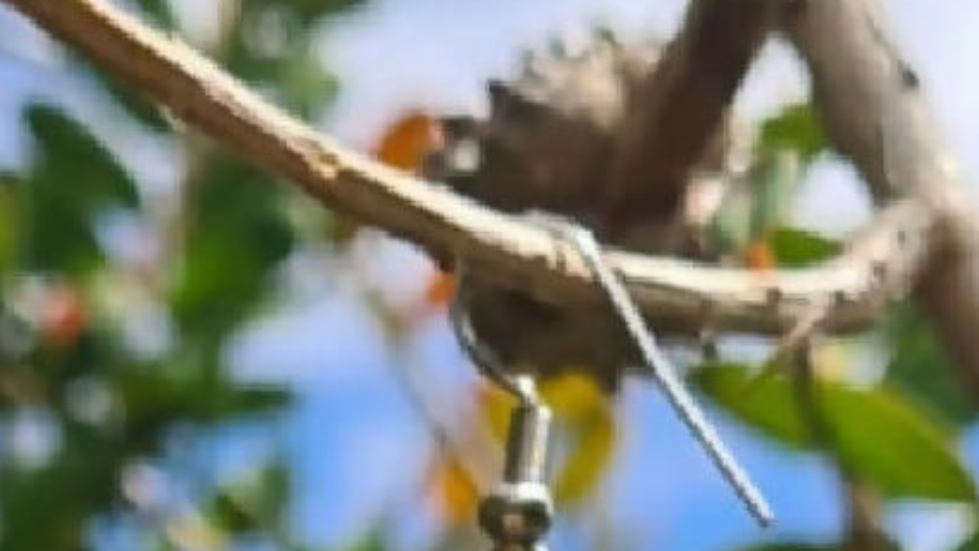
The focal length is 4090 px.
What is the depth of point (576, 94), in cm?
17.6
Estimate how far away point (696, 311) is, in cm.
15.3
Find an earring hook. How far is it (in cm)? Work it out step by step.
Position in the image: (636, 339)
Opposite edges: (459, 273), (770, 506)
Size in the image = sqrt((770 - 459)**2 + (506 - 273)**2) = 389 px
Physical size ~ 1.4 cm
Distance from the camera = focal length * physical size / size in the image = 4090 * 1.4 / 389 = 14.7 cm
